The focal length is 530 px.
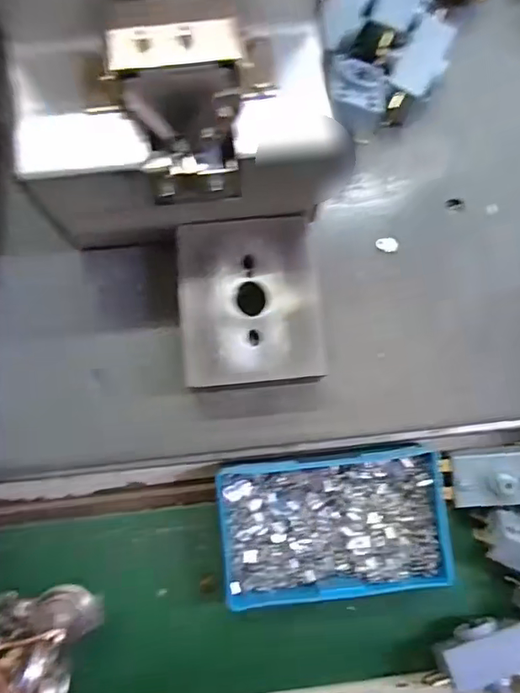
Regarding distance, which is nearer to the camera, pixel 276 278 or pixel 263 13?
pixel 263 13

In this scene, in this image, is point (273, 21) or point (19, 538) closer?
point (273, 21)

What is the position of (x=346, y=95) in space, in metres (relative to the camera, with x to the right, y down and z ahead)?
(0.043, -0.125, 0.261)

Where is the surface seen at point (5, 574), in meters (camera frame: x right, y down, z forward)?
(-0.127, 0.114, 0.263)

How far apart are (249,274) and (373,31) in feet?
0.503

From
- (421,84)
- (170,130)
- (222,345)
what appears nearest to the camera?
(170,130)

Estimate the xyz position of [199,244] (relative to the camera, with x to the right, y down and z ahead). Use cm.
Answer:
(-2.9, -5.0, 25.5)

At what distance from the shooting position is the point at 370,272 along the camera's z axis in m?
0.282

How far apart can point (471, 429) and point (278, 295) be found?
0.419ft

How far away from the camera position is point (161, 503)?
0.298 m

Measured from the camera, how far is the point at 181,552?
0.291 m

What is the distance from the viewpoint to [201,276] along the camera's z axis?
0.254m

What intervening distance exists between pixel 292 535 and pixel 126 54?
23.6 cm

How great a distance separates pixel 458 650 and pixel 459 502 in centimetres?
7.1

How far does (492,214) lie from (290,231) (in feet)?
0.393

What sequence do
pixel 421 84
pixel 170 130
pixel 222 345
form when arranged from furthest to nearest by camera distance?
pixel 421 84 > pixel 222 345 > pixel 170 130

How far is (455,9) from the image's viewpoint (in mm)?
301

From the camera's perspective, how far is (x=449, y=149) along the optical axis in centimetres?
29.7

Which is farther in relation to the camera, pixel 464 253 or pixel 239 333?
pixel 464 253

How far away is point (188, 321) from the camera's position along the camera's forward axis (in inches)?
9.85

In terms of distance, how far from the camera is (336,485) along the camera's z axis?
0.288 m

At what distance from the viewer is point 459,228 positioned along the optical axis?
29.2 centimetres

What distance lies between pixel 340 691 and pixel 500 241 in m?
0.256
